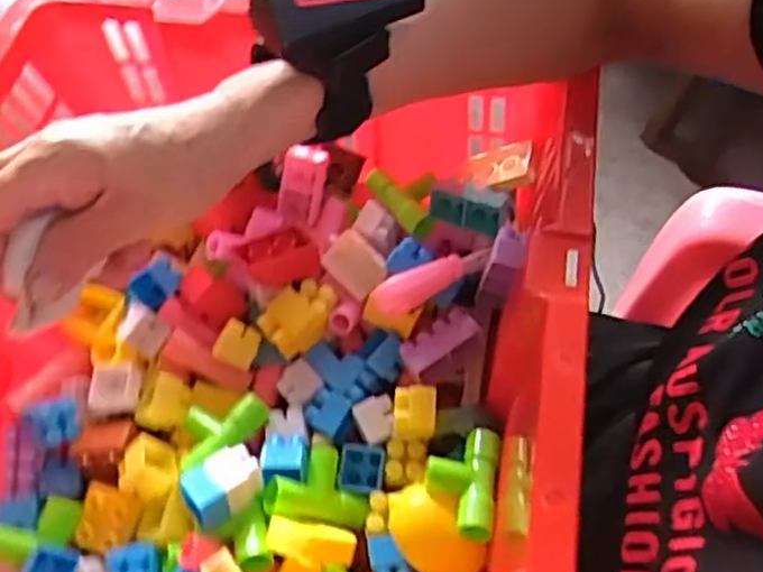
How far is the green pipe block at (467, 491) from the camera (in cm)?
42.9
